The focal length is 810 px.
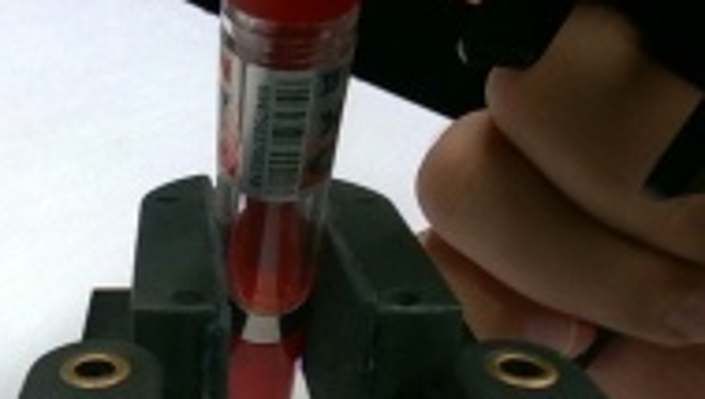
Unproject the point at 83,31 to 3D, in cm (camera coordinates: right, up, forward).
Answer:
(-16.4, 10.3, 48.7)

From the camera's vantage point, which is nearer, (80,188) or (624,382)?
(624,382)

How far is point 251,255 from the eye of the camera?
9.1cm

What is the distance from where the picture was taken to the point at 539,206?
0.140 m

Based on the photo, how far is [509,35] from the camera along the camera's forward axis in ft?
0.397

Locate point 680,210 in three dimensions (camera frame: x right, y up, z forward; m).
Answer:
(0.049, -0.002, 0.135)

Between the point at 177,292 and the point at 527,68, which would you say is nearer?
the point at 177,292

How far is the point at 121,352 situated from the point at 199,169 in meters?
0.310

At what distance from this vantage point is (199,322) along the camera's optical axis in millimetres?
79

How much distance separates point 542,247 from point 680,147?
38 millimetres

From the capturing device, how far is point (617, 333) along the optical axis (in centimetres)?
15.7

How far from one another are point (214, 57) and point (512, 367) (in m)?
0.465

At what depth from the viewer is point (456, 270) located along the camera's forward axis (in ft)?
0.494

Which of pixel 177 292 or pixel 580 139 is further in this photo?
pixel 580 139

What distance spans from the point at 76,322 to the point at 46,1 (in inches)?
12.79

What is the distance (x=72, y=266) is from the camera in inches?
10.96

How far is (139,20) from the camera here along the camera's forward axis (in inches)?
21.29

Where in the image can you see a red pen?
(277, 117)
